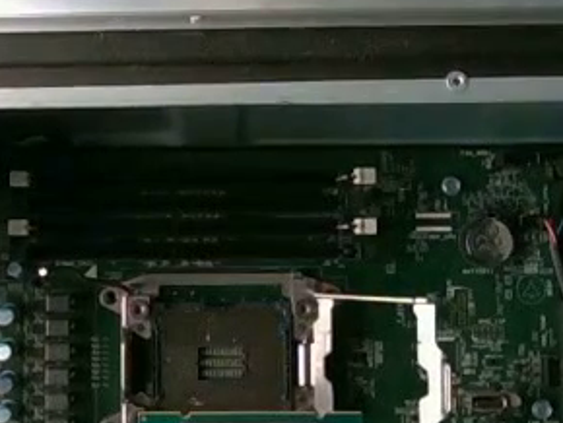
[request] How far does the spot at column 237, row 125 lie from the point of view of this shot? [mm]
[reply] Approximately 286 mm.
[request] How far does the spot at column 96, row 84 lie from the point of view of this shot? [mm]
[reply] Approximately 181 mm.
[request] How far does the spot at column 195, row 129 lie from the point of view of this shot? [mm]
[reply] Approximately 294 mm.
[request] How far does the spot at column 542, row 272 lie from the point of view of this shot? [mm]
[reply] Approximately 340 mm.
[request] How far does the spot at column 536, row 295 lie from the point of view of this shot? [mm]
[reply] Approximately 339 mm.
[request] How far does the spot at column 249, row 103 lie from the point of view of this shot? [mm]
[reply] Approximately 187 mm.
